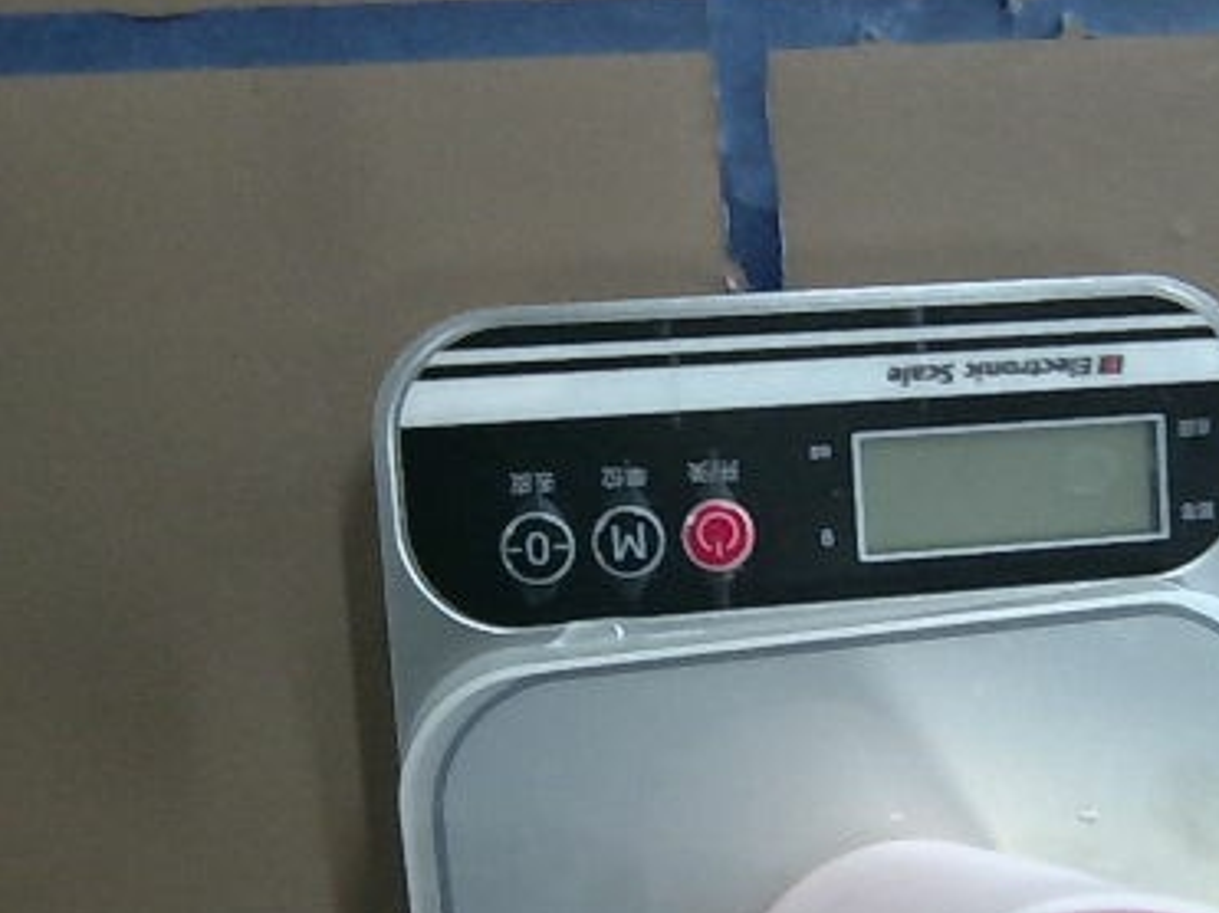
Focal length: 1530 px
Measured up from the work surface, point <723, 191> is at 0.0 centimeters.
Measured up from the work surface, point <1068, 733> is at 3.5 centimeters.
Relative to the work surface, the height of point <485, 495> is 2.0 centimeters.
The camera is 26.9 centimeters above the work surface.
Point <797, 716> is 3.5 centimeters above the work surface.
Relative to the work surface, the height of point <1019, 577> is 2.0 centimeters.
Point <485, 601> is 2.0 centimeters above the work surface.
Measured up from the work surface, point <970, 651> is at 3.4 centimeters.
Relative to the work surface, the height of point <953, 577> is 2.0 centimeters.
